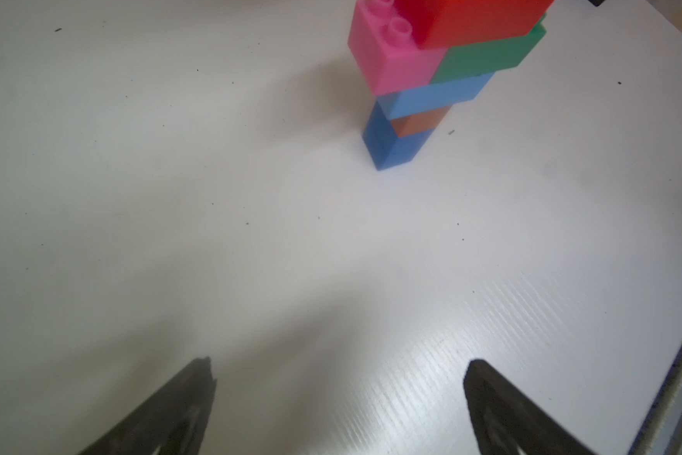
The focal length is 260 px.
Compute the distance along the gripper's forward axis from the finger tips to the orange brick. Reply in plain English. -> Looks like 10.6cm.
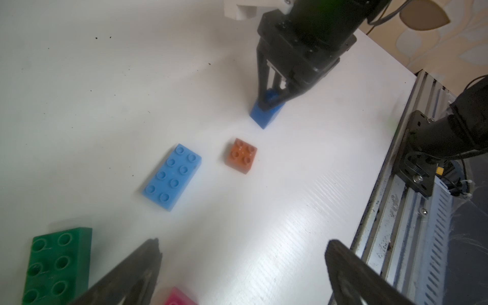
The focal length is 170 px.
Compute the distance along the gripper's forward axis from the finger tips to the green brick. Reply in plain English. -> Looks like 1.3cm.
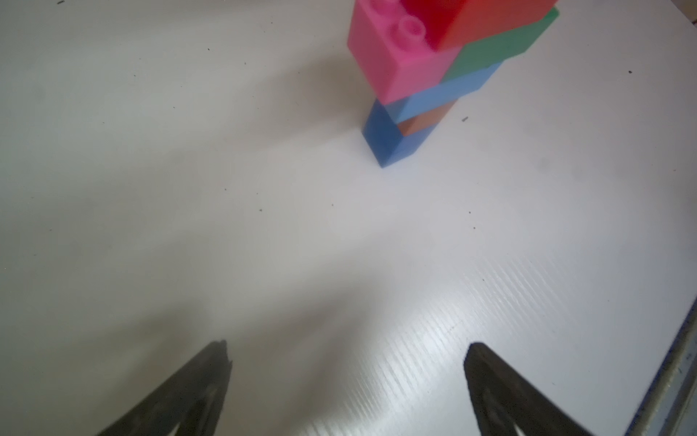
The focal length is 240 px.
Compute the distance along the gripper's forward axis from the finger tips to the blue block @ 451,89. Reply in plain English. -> Looks like 6.5cm.
